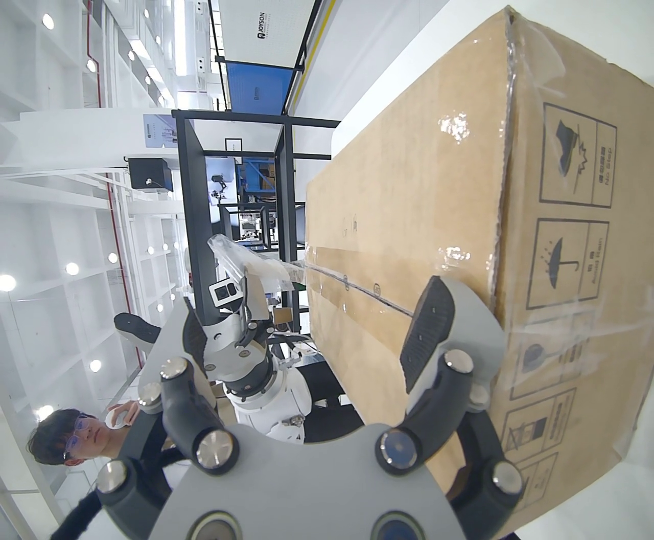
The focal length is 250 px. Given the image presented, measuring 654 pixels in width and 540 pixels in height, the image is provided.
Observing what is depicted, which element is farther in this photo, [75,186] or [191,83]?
[191,83]

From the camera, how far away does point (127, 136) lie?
2844 mm

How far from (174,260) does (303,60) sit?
4556 millimetres

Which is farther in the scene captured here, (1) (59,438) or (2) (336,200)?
(1) (59,438)

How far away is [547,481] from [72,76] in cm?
531.1

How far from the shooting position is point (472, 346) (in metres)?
0.079

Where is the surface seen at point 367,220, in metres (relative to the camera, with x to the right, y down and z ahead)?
(0.034, -0.038, 0.177)

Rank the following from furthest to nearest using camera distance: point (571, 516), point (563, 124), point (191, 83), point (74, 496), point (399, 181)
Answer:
point (191, 83), point (74, 496), point (571, 516), point (399, 181), point (563, 124)

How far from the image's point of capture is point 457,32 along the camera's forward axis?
0.865 feet

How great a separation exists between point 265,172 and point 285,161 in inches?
112.19

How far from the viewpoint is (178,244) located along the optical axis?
17.533ft

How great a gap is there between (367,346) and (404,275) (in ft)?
0.277

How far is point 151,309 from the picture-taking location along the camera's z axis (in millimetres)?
4890

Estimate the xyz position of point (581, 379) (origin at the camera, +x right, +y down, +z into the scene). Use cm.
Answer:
(11.7, 4.6, 10.3)

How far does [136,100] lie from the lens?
3783 millimetres

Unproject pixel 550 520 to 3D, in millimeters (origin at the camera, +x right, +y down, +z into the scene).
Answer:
(219, 231, 207)

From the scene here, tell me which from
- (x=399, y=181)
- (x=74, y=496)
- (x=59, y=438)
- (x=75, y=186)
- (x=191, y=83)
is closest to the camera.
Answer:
(x=399, y=181)

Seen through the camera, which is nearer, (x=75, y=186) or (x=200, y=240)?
(x=200, y=240)

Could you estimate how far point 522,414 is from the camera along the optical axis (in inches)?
3.81

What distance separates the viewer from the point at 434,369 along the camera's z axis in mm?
77

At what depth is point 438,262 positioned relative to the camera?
112mm

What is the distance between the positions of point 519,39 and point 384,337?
0.522ft

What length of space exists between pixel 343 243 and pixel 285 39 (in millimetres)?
3515
